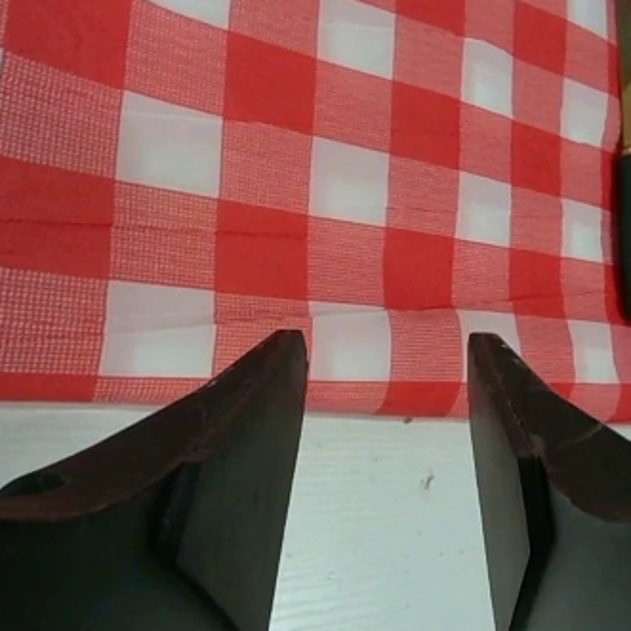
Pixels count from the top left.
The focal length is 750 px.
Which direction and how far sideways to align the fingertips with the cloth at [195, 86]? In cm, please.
Estimate: 6.4 centimetres to the left.
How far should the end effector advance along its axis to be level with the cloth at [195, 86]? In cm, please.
Around 10.3 centimetres forward.
